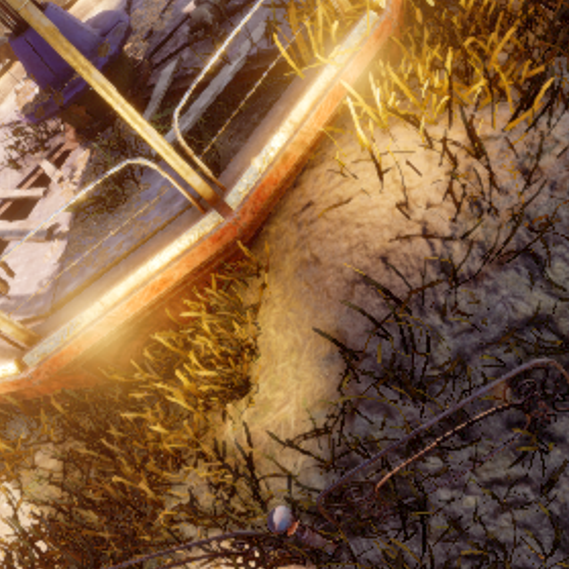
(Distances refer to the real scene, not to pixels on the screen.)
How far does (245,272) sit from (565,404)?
3.02 metres

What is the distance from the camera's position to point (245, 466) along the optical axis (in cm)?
493

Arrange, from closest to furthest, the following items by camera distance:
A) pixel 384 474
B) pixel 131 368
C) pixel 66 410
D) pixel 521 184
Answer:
pixel 384 474, pixel 521 184, pixel 131 368, pixel 66 410

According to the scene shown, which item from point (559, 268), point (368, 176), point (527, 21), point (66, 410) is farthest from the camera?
point (66, 410)

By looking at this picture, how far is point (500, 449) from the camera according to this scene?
368cm

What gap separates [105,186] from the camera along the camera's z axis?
6813 millimetres

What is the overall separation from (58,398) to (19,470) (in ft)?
2.57

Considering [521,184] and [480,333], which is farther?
[521,184]

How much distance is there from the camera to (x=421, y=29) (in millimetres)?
6141

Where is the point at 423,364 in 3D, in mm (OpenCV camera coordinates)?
(922, 529, 4192)

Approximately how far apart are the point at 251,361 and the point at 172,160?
5.30 ft

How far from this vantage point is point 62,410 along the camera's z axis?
6.38 meters

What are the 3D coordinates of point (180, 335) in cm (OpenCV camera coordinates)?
(-87, 48, 592)

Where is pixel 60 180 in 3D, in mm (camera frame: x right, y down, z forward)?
(-2314, -1032, 7736)

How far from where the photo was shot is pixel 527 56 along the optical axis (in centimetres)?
482

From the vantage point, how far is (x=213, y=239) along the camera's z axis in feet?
16.7

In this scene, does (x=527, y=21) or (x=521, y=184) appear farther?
(x=527, y=21)

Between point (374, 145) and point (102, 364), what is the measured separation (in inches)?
124

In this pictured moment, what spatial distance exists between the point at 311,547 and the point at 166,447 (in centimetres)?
177

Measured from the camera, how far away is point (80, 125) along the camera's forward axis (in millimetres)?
8120

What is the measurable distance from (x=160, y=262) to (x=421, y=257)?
2.00 metres

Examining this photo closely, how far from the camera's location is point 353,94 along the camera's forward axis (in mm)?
5279

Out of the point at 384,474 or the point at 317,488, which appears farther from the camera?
the point at 317,488
